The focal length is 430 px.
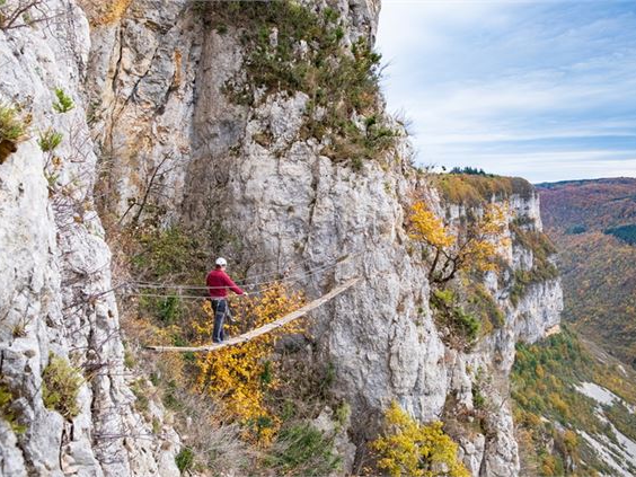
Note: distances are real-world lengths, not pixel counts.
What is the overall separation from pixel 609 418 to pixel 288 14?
86.9 meters

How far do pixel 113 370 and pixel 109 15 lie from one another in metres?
10.7

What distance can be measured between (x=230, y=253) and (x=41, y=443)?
10.00m

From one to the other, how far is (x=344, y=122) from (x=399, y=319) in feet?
21.2

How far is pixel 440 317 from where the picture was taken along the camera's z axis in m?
15.4

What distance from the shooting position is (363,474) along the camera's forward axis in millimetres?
12263

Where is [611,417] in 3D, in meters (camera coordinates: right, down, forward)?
(50.37, 30.73, 74.50)

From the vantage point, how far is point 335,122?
14.0 m

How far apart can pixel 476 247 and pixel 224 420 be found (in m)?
10.3

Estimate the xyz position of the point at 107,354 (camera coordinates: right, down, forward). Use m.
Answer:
(-2.94, 1.63, 6.06)

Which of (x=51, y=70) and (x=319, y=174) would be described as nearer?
(x=51, y=70)

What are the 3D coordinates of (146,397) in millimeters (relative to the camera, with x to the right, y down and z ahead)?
(-2843, 2630, 7162)

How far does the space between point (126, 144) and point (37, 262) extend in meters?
9.80

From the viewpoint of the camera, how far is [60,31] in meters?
8.06

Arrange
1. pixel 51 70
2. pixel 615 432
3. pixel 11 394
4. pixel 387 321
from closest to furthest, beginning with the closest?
1. pixel 11 394
2. pixel 51 70
3. pixel 387 321
4. pixel 615 432

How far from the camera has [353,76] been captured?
14.8m

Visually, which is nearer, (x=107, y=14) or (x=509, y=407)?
(x=107, y=14)

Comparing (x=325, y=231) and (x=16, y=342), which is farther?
(x=325, y=231)

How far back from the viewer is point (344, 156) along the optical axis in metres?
13.7

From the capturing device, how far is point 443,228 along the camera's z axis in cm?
1462

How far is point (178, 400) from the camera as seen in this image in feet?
28.5

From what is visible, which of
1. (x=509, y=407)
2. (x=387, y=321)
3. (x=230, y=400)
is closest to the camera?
(x=230, y=400)

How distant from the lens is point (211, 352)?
10.7 metres
